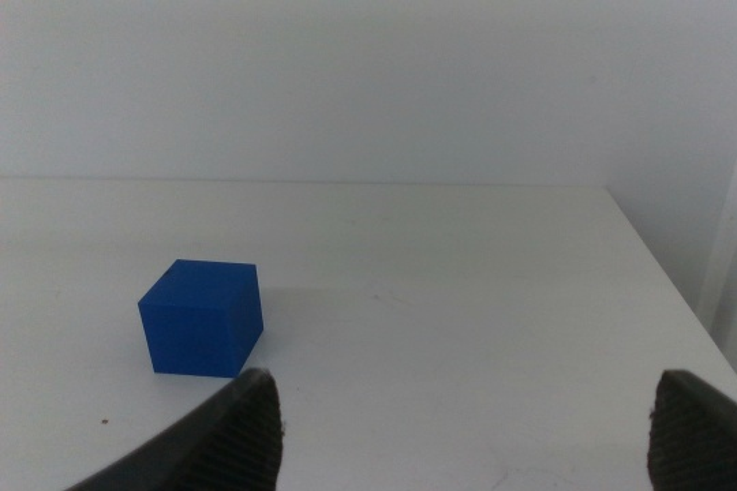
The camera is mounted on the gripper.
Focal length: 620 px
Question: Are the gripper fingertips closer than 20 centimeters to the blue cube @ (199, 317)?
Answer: No

